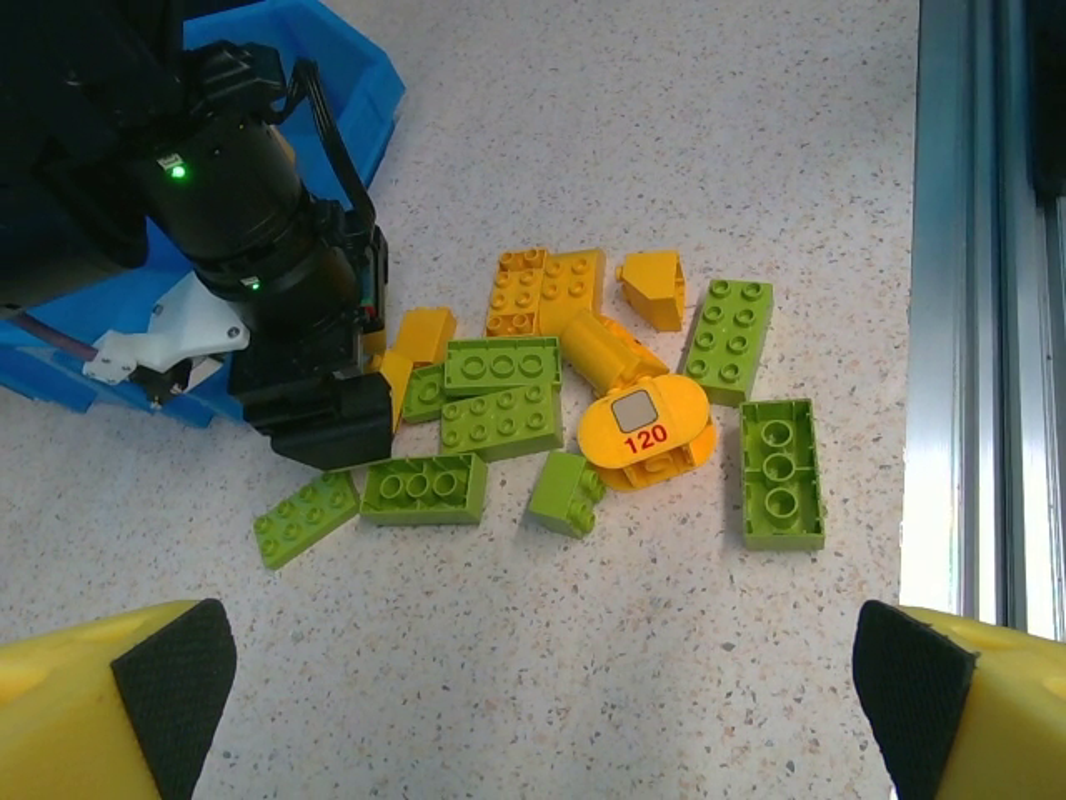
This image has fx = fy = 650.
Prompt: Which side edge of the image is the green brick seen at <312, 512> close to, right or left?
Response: left

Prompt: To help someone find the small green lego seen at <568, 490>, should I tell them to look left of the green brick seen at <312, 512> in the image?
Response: no

